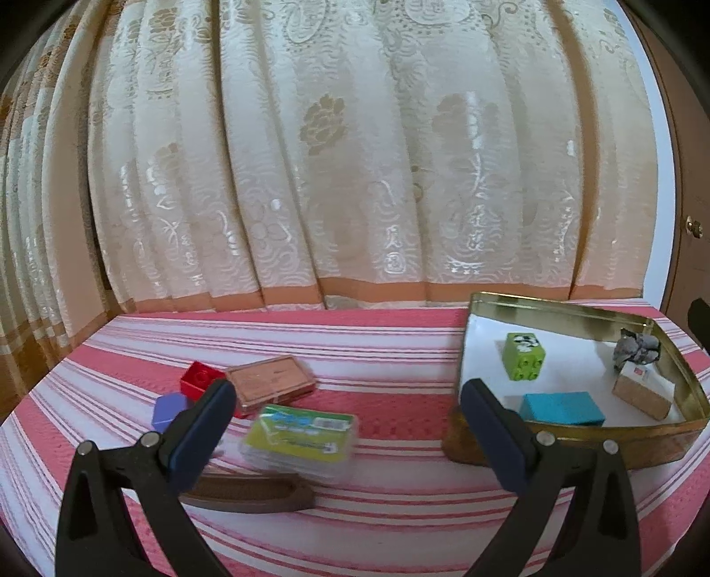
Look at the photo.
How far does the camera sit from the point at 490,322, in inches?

11.9

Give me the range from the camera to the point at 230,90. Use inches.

9.8

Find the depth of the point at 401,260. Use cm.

36.2

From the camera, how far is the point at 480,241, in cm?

33.8

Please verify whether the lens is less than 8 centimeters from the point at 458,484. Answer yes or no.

No.

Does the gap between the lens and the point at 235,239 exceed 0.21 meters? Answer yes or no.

Yes.

